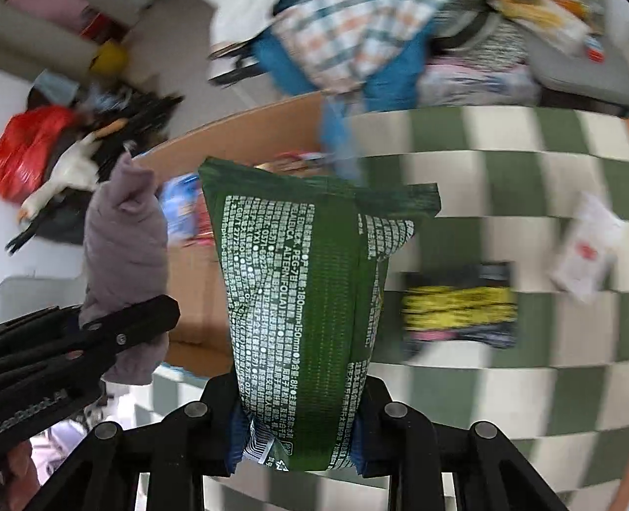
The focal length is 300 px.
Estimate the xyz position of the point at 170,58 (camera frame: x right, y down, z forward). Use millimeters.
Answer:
(-1119, -1623, 1887)

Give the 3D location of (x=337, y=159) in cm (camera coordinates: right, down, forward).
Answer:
(1.8, -7.2, 22.1)

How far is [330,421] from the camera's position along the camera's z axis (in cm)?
7.8

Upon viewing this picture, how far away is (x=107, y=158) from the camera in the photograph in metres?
1.373

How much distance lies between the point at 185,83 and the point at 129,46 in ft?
6.661

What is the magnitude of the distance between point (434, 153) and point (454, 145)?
2.5cm

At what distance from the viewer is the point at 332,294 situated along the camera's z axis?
0.071 m

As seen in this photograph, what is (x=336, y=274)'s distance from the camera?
0.232 feet

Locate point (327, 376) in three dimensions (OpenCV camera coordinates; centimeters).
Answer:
(0.4, 3.1, 7.5)

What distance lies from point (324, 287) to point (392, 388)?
9.81 inches

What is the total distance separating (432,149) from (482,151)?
5.5 centimetres

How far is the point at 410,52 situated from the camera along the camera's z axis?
0.616 m

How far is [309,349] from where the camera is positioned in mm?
73

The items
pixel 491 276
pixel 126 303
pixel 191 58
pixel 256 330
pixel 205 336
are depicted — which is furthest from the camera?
pixel 191 58

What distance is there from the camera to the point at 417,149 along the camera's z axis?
0.303 meters

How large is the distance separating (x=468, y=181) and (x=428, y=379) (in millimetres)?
200

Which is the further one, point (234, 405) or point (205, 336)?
point (205, 336)

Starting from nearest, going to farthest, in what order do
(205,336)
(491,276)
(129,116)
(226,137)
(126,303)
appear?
1. (126,303)
2. (491,276)
3. (226,137)
4. (205,336)
5. (129,116)

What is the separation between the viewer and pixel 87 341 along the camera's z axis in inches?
4.15

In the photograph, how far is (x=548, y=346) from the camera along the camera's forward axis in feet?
0.717

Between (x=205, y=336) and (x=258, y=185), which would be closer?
(x=258, y=185)

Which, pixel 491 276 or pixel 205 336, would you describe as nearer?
pixel 491 276

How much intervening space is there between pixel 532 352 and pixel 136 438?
0.307 meters
